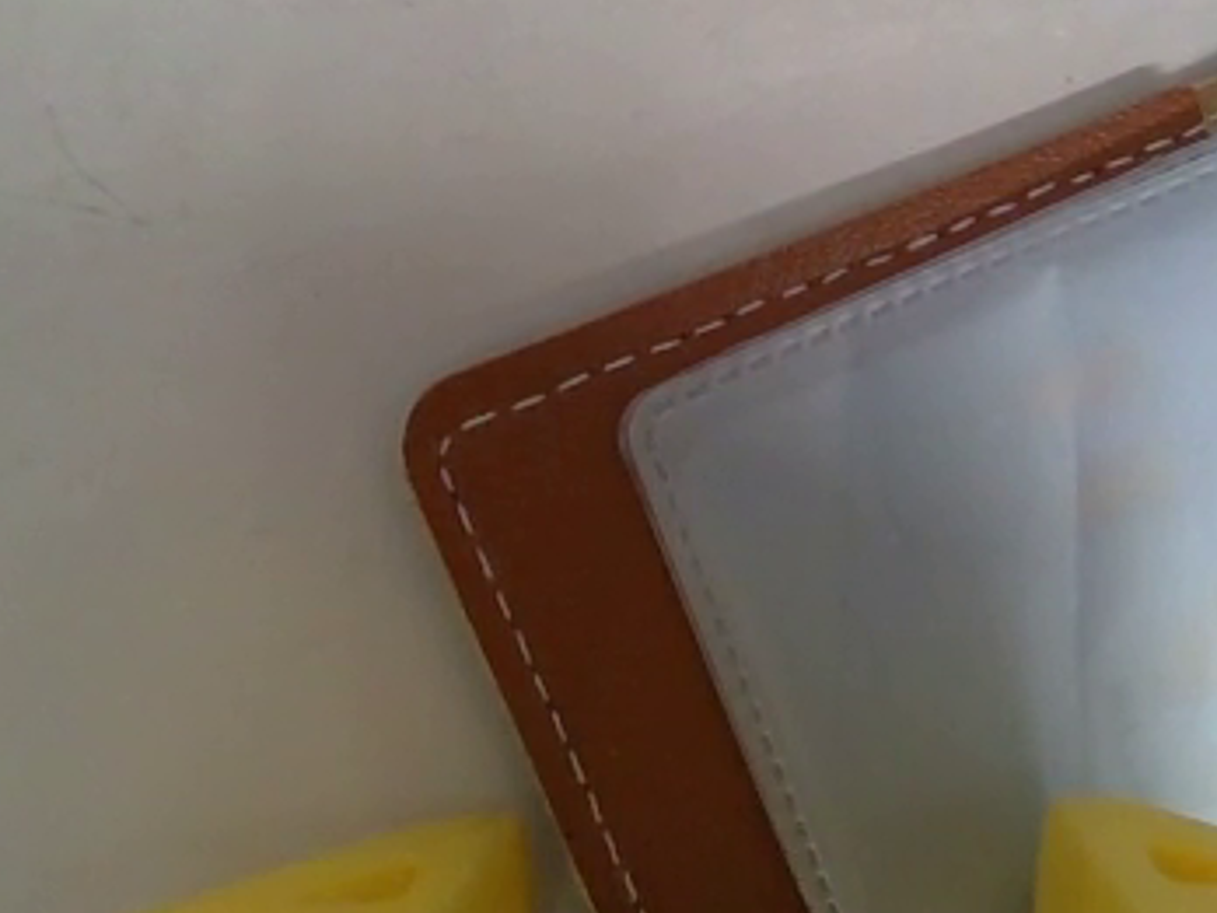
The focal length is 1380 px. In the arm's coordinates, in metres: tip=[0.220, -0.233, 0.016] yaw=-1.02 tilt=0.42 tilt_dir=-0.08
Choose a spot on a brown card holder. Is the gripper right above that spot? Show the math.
Brown card holder: pixel (526, 487)
Spot straight below the gripper: (772, 852)
Error right in the image ≈ -0.015 m
Error up in the image ≈ 0.027 m
Image right, in the arm's axes = (cos(yaw), sin(yaw)) = (cos(-1.02), sin(-1.02)) = (0.523, -0.852)
Image up, in the arm's axes = (-sin(yaw), cos(yaw)) = (0.852, 0.523)
Move = error right · image right + error up · image up = -0.015 · (0.523, -0.852) + 0.027 · (0.852, 0.523) = (0.015, 0.027) m
Goal = tip + move = (0.220, -0.233) + (0.015, 0.027) = (0.235, -0.206) m
Length of the move = √(0.015² + 0.027²) = 0.031 m
Lined up (within 0.02 m)? 0.031 ≥ 0.02, so no
